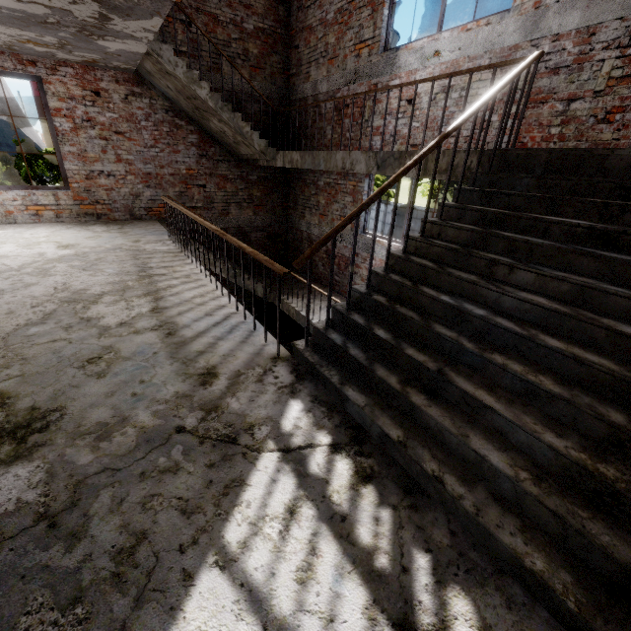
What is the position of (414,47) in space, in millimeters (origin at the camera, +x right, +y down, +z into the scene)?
(1749, -4726, 5570)

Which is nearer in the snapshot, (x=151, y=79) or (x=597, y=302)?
(x=597, y=302)

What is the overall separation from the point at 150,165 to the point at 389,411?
28.7 feet

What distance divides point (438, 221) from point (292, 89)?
27.5ft

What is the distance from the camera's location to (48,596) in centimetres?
122

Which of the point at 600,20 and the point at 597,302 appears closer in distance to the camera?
the point at 597,302

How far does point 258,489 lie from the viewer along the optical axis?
1.67m

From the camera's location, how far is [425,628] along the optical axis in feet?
3.92

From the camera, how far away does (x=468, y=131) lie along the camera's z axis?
506cm

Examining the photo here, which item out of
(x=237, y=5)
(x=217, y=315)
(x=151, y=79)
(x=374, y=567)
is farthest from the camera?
(x=237, y=5)

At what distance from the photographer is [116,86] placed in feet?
23.2

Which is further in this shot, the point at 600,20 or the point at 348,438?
the point at 600,20

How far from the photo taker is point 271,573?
1329 millimetres

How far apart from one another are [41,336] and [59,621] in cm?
253

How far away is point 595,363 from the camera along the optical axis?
1.62 meters

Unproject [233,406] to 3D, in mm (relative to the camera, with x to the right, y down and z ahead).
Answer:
(-577, 640, 2213)

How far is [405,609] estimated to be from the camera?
124 centimetres

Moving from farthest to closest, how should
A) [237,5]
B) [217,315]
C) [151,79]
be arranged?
[237,5]
[151,79]
[217,315]

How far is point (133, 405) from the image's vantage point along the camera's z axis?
2170mm

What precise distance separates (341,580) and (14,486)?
5.53 ft

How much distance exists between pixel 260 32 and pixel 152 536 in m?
10.7

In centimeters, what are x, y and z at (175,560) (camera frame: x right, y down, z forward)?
(-60, 105, 135)

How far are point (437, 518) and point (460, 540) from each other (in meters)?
0.13
